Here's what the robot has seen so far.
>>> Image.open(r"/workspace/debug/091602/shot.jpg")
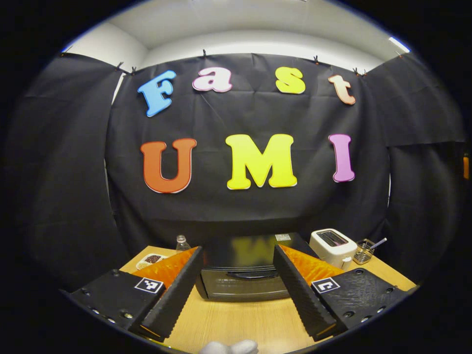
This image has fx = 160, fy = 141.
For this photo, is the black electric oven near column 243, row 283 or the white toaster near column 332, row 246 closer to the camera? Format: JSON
{"result": "black electric oven"}

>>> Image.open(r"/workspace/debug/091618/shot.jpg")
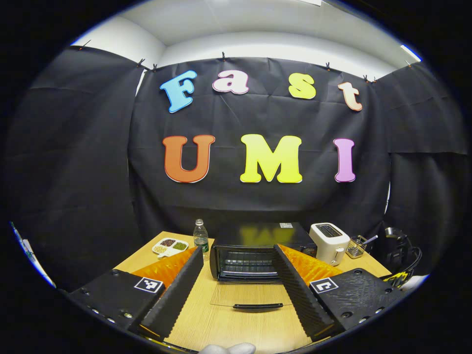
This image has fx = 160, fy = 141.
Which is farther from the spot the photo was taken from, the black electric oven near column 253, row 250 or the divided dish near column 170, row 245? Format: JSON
{"result": "divided dish"}

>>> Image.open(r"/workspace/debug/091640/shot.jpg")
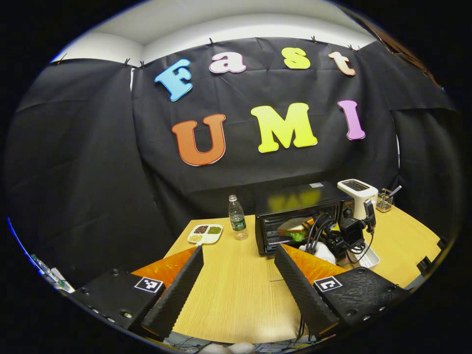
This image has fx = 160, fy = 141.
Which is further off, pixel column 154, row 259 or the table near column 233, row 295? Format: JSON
{"result": "pixel column 154, row 259"}

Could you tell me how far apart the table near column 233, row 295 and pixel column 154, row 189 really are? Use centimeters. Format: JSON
{"result_cm": 82.8}

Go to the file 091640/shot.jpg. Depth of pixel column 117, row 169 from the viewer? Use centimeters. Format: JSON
{"result_cm": 67.8}

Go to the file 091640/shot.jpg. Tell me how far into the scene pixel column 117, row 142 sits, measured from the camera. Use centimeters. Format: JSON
{"result_cm": 67.4}

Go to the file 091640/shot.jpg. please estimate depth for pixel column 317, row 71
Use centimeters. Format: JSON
{"result_cm": 71.3}

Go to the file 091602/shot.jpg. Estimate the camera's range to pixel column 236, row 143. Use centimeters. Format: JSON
{"result_cm": 75.9}

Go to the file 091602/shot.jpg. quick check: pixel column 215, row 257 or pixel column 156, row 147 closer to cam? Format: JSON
{"result": "pixel column 215, row 257"}

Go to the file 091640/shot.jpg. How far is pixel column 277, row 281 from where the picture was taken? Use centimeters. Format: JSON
{"result_cm": 36.7}

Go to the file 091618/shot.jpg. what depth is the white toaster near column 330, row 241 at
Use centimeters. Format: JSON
{"result_cm": 46.0}

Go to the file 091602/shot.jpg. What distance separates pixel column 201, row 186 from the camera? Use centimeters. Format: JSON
{"result_cm": 74.4}

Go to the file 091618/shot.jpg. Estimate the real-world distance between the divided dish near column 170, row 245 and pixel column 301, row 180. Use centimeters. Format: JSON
{"result_cm": 78.8}

